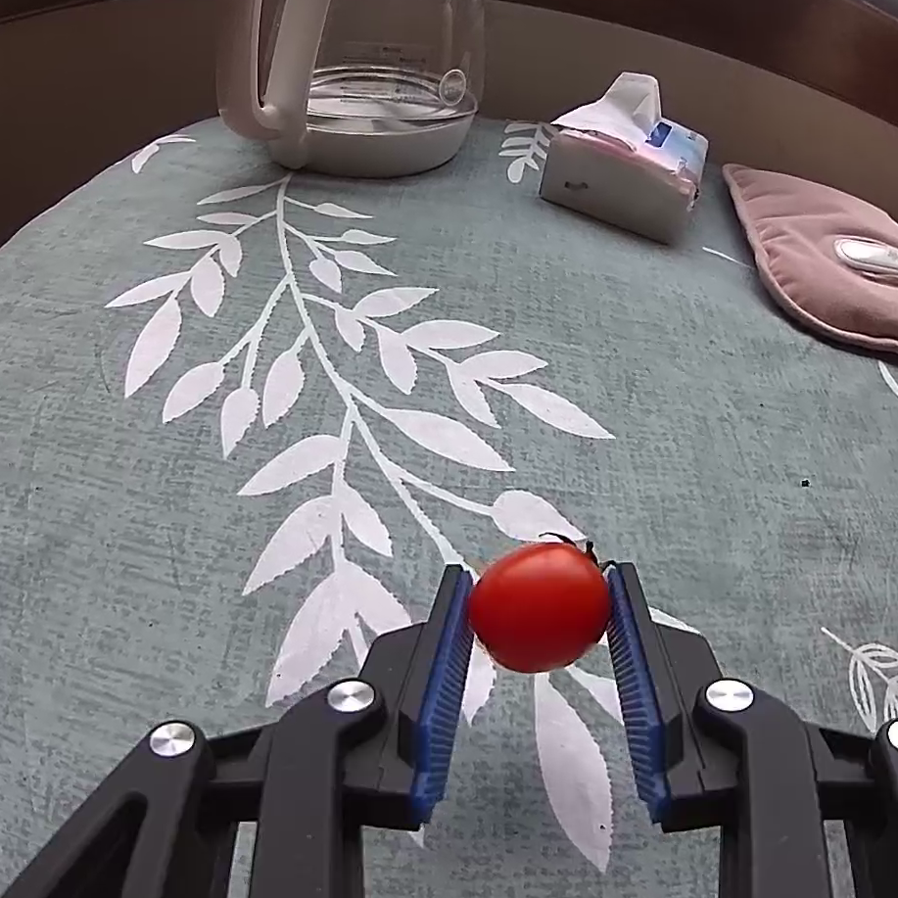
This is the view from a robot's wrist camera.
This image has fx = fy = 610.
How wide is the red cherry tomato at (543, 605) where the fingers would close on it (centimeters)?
approximately 2.6 cm
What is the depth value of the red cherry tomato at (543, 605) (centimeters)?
approximately 10.4 cm
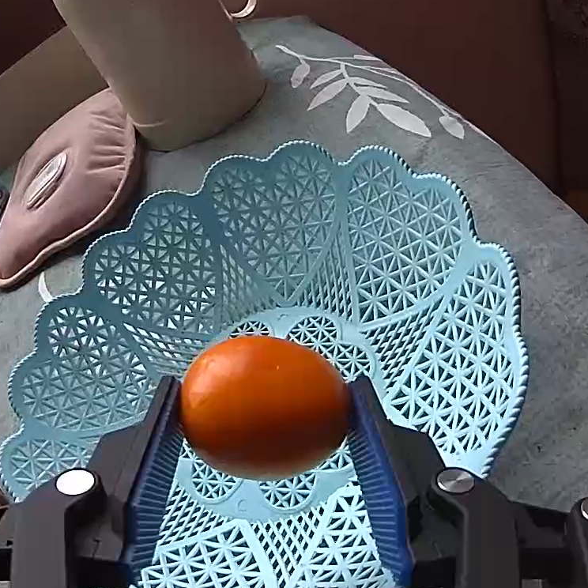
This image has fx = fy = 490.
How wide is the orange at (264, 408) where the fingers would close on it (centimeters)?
approximately 4.0 cm
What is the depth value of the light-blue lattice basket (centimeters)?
approximately 22.0 cm
